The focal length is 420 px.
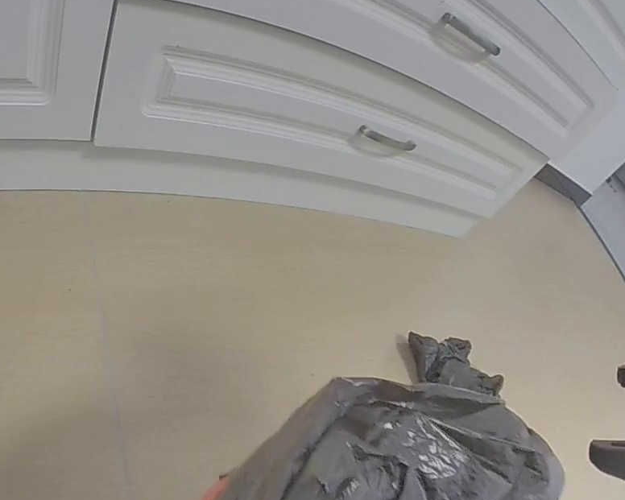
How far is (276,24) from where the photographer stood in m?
0.453

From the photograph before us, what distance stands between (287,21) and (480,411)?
0.415 m

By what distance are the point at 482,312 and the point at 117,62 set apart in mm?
754

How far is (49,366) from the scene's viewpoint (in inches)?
13.19

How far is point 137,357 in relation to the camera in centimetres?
39.4

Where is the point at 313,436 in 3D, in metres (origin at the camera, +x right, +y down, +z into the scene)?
(0.003, 0.060, 0.132)

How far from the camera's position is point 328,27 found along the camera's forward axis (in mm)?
480

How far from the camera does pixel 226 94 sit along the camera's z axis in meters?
0.501

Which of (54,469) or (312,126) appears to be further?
(312,126)

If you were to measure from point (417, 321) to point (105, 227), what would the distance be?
19.48 inches

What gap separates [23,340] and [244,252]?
321 millimetres

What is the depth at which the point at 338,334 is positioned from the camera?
1.899ft

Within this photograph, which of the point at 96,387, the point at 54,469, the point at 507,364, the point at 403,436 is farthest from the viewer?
the point at 507,364

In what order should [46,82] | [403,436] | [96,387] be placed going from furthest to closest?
[46,82] → [96,387] → [403,436]

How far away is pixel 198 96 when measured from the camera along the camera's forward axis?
1.597 ft

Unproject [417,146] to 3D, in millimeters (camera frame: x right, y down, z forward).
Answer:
(165, -162, 700)

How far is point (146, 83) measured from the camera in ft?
1.459

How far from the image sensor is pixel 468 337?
0.764m

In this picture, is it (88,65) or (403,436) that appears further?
(88,65)

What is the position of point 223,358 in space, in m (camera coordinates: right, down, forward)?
(-0.096, 0.118, 0.452)

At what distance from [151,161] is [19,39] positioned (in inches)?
8.93

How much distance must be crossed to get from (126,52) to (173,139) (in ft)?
0.425

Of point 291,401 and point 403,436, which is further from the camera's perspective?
point 291,401
